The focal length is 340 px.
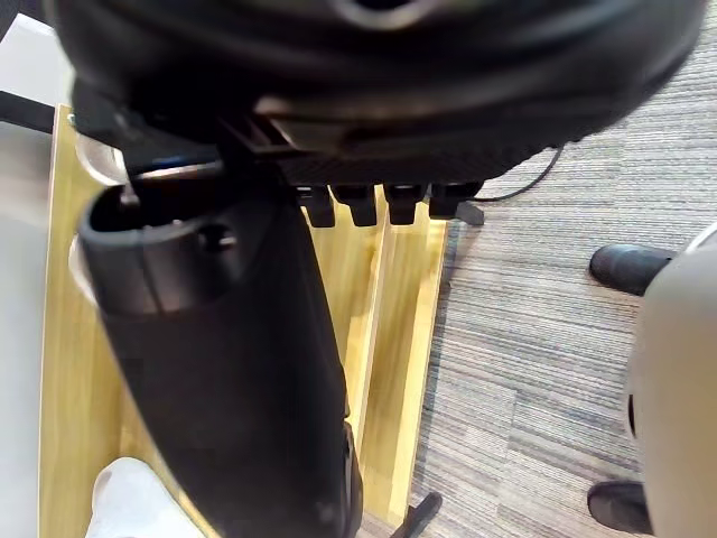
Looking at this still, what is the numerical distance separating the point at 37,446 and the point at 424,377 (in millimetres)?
478

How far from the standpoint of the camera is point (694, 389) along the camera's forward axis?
0.147m

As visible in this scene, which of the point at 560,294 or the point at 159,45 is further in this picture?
the point at 560,294

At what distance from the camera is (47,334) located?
0.314 meters

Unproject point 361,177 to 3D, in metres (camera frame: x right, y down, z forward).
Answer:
(-0.001, -0.020, 0.068)

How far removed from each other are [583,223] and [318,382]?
566 mm

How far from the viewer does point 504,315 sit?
565mm

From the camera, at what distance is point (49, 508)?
12.95 inches

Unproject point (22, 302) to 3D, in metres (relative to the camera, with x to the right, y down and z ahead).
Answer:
(-0.326, 0.026, 0.312)

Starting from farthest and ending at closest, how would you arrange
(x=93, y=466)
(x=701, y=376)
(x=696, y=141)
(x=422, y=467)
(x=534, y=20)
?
(x=422, y=467) > (x=696, y=141) > (x=93, y=466) > (x=701, y=376) > (x=534, y=20)

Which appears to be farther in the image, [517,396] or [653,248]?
[517,396]

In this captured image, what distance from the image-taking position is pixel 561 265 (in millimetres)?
520

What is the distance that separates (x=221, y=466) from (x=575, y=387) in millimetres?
579

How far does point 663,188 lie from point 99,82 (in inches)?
24.06

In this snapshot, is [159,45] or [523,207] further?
[523,207]

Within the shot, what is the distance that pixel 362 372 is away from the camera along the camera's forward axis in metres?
0.385

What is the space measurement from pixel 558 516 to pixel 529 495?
0.045 metres

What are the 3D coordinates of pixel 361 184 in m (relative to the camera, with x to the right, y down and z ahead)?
(-0.001, -0.020, 0.076)

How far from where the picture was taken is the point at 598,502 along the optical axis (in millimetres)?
472

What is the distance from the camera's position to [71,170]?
1.010 ft

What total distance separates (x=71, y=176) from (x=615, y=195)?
660 mm

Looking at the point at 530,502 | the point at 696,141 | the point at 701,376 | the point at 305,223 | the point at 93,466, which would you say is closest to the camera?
the point at 305,223

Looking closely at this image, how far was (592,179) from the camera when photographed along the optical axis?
502mm
